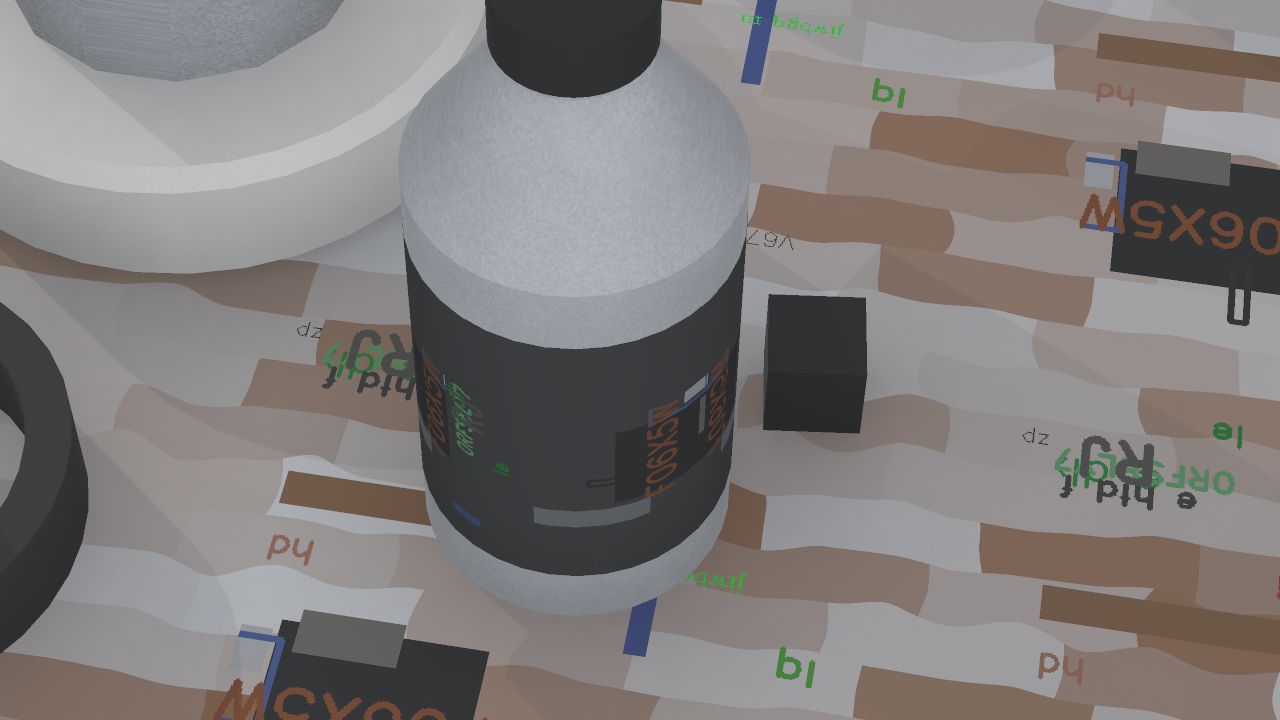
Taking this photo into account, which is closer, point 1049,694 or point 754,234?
point 1049,694

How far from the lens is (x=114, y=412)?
601 millimetres

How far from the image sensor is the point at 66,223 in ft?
2.004

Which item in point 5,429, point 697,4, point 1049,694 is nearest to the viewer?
point 1049,694

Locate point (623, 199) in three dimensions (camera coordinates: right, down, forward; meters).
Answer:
(-0.003, -0.028, 0.484)

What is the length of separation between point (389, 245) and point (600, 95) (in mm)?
162

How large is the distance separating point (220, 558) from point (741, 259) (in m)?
0.136

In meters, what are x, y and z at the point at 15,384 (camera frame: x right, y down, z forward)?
(-0.128, 0.005, 0.575)

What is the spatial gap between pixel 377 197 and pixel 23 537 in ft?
0.391

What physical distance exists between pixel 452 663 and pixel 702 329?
3.84 inches

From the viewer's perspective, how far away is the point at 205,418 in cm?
60.0

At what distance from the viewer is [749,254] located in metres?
0.630

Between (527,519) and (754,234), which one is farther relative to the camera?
(754,234)

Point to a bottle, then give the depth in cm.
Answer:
[575,304], 49.0 cm

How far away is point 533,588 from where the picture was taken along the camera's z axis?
1.855 feet

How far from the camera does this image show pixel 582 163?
0.480 meters

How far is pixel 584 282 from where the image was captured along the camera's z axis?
488 mm

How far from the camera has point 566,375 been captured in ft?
1.662
